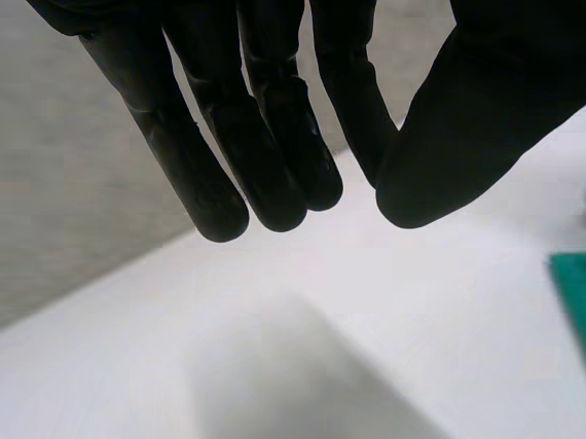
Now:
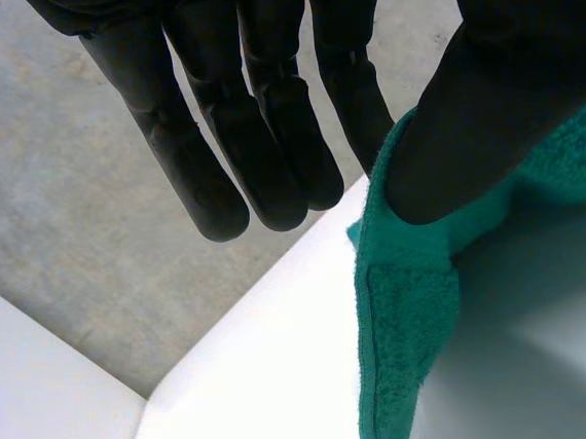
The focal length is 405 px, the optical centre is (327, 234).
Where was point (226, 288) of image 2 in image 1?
[35, 283]
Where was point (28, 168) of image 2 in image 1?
out of view
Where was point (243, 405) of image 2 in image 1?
out of view
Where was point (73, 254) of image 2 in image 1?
out of view
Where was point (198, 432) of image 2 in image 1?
out of view
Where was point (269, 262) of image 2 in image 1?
[107, 265]
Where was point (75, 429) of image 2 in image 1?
out of view
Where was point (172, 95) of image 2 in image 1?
on the gripper
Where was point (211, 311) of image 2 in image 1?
[2, 307]
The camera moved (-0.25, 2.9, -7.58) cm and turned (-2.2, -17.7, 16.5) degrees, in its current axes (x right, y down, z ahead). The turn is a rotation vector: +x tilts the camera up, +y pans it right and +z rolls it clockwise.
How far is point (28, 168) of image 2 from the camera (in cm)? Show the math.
Match in image 1: out of view, so can't triangulate
Depth by eye ≈ 57.2 cm
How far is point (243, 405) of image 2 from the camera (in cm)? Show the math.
Match in image 1: out of view, so can't triangulate
Depth by eye ≈ 37.3 cm
